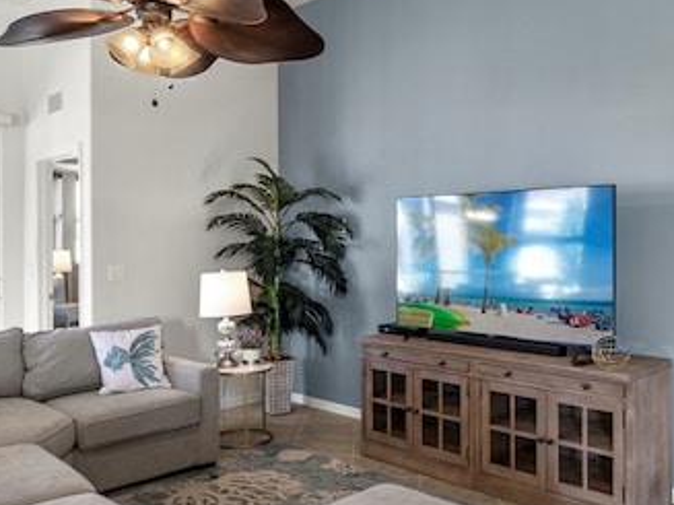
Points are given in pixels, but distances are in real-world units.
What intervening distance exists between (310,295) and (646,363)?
2.87 metres

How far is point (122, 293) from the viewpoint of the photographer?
488cm

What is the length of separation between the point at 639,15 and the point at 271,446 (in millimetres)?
3397

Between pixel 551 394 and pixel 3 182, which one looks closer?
pixel 551 394

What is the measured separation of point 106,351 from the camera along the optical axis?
3.88 meters

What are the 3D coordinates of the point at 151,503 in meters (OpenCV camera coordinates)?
(-0.93, 1.28, 3.31)

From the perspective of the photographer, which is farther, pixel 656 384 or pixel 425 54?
pixel 425 54

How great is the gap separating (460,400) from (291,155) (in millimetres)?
2899

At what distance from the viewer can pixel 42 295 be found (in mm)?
5453

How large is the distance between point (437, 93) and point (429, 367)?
1880 millimetres

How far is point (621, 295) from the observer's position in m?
3.29

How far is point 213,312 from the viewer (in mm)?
4417

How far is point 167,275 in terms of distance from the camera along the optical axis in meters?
5.11

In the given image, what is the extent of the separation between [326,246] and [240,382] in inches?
56.0

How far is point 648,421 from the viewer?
2865 mm

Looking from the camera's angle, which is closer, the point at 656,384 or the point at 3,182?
the point at 656,384

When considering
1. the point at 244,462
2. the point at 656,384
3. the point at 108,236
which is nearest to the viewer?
the point at 656,384

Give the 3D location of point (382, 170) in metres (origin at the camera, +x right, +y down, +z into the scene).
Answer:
(0.35, -0.62, 4.69)

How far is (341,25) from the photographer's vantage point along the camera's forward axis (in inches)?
196

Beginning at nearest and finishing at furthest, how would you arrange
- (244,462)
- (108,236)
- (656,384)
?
(656,384) → (244,462) → (108,236)

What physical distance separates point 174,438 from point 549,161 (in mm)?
2689

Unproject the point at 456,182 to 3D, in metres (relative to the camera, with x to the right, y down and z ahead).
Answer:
(0.81, -0.47, 4.15)

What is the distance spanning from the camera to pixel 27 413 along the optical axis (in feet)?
11.1
